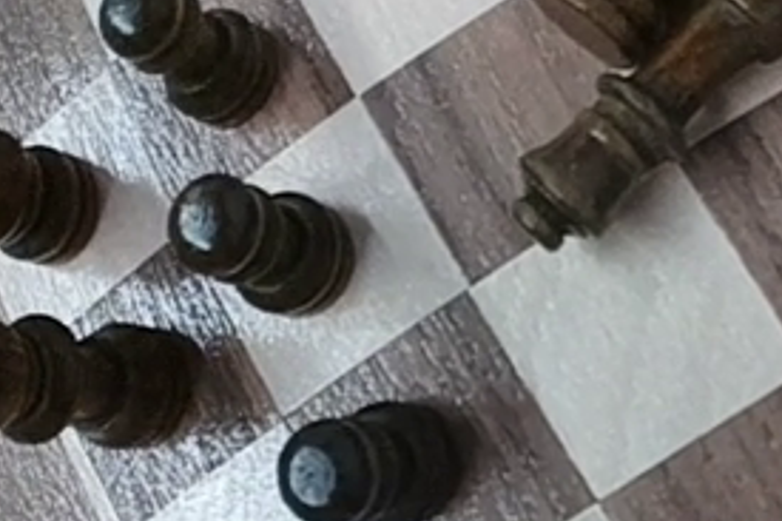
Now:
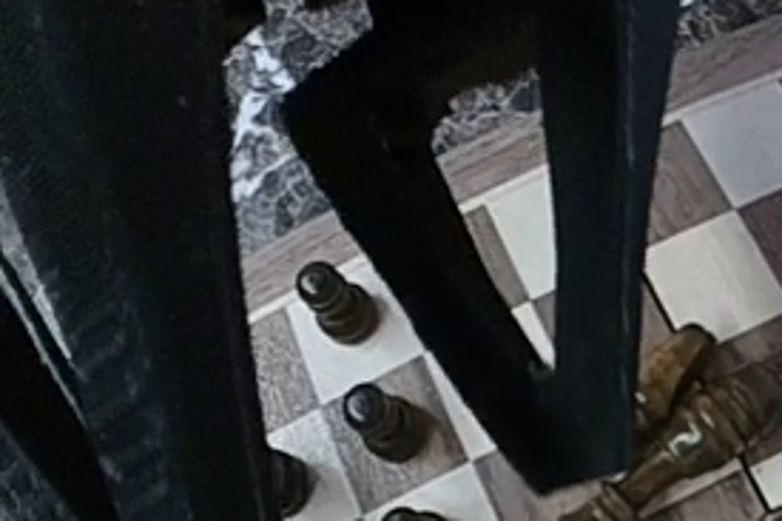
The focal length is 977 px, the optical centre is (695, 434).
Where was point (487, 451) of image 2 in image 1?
[388, 73]
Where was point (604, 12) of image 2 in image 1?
moved
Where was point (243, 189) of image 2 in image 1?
out of view
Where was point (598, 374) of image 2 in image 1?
moved
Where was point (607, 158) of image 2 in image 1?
moved
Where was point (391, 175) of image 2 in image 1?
moved
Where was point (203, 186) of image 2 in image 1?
moved
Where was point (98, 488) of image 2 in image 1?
out of view
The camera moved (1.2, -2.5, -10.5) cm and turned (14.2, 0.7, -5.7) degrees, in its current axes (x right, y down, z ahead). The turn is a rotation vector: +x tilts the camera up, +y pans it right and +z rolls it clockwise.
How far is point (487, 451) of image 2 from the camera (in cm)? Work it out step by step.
Match in image 1: (388, 73)
Lens distortion: too large to triangulate
Depth by eye ~ 23.0 cm
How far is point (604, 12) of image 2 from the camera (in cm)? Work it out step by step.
Match in image 1: it moved, so can't triangulate
Depth by eye ~ 10.8 cm
